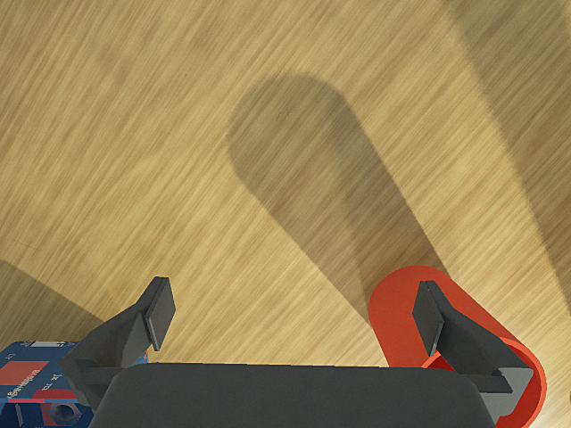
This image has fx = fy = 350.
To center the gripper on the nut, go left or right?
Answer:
left
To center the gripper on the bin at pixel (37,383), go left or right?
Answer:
left
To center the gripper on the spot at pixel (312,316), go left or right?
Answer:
right
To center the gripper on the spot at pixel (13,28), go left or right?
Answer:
left
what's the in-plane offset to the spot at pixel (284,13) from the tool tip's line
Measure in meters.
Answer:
left: 0.008 / up: 0.108
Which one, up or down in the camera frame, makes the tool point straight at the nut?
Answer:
down
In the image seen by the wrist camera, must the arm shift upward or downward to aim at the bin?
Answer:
down
